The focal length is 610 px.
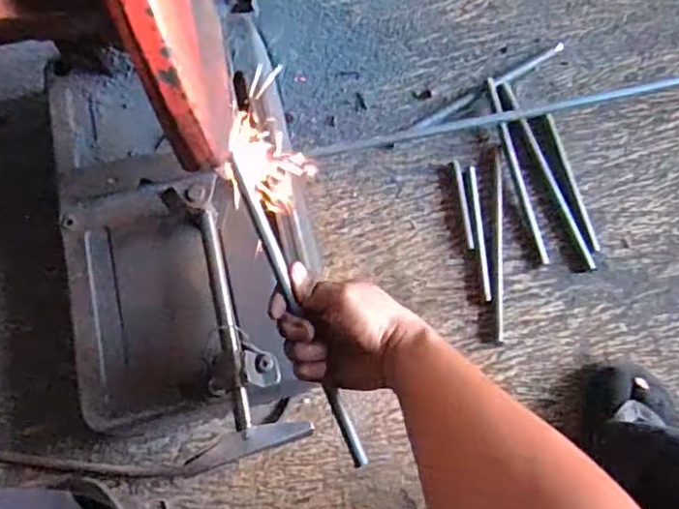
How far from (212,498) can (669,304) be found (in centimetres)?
54.7

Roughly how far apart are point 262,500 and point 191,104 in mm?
466

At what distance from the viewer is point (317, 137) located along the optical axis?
756 mm

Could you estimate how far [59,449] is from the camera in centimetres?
66.4

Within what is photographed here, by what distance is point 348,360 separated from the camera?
48.5cm

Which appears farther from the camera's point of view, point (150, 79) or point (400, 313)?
point (400, 313)

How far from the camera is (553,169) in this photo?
72.0 centimetres

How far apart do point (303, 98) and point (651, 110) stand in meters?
0.436

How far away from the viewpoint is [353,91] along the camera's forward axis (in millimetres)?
772

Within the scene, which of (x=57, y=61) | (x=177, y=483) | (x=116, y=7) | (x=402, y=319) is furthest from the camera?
(x=57, y=61)

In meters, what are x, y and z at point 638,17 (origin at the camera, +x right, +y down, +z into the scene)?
(0.394, -0.312, 0.779)

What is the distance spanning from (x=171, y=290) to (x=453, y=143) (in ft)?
1.228

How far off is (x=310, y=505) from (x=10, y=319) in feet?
1.319

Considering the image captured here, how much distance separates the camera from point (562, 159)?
2.384ft

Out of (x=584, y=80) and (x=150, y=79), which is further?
(x=584, y=80)

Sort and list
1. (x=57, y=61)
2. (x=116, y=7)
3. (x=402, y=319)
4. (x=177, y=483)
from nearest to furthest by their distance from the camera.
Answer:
(x=116, y=7)
(x=402, y=319)
(x=177, y=483)
(x=57, y=61)

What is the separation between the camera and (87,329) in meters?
0.633

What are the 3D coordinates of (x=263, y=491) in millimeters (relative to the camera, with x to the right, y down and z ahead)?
(-79, 250, 642)

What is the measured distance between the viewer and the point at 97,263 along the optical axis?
64.9cm

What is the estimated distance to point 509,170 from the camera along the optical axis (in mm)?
715

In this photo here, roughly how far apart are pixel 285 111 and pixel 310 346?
1.261 ft

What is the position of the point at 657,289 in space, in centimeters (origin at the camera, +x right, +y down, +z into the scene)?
(36.5, 4.1, 67.9)
